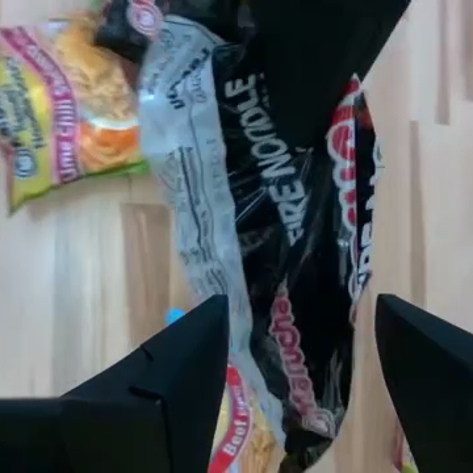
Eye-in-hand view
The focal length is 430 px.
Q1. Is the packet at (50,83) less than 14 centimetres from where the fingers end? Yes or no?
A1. no

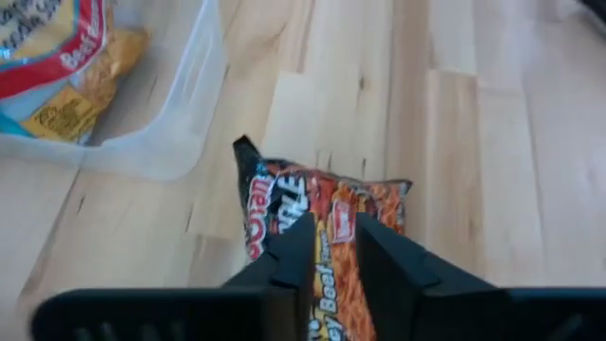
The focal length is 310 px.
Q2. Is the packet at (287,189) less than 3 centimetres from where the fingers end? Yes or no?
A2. no

